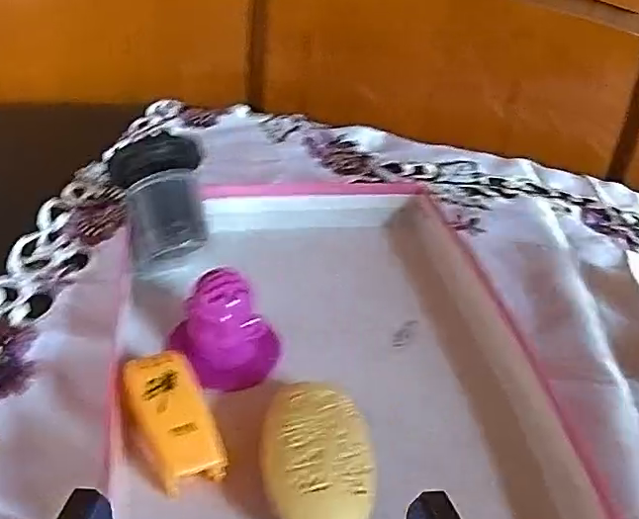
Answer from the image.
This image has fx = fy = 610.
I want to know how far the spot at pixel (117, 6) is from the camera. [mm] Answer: about 542 mm
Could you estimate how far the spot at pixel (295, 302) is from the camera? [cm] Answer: about 33.3 cm
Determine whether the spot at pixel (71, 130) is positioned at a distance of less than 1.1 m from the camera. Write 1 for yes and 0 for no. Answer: 1
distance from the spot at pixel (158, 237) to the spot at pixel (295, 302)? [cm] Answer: about 8.2 cm
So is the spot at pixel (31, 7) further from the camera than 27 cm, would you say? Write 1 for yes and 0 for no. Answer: 1
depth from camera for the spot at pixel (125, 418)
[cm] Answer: about 23.7 cm
